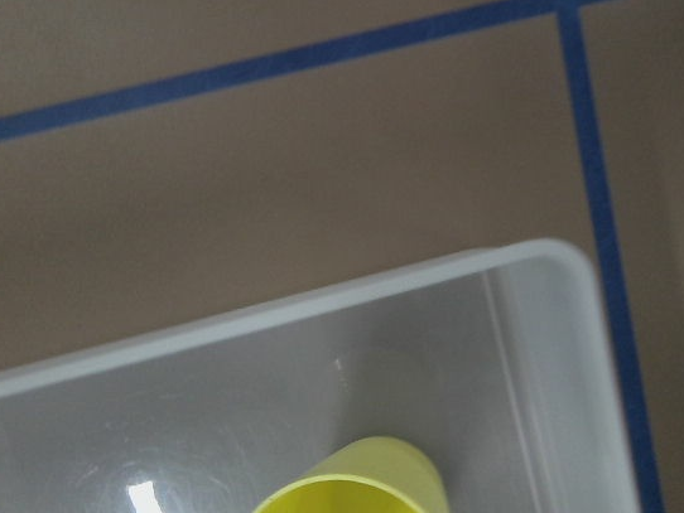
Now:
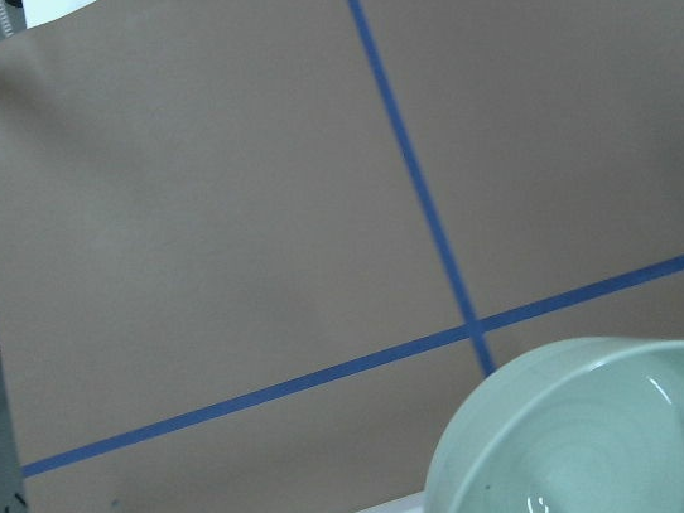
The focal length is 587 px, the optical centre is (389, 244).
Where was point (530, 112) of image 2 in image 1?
out of view
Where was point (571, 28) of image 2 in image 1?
out of view
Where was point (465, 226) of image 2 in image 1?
out of view
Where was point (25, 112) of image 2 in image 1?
out of view
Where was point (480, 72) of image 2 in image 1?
out of view
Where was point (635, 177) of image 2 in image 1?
out of view
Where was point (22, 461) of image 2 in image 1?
out of view
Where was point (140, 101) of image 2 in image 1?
out of view
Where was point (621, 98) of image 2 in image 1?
out of view
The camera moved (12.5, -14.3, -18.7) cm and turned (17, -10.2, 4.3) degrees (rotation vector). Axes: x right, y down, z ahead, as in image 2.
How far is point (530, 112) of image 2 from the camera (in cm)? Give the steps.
Match in image 1: out of view, so can't triangulate
Depth by eye ~ 45.4 cm
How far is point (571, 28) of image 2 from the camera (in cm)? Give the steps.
Match in image 1: out of view, so can't triangulate
Depth by eye ~ 46.2 cm
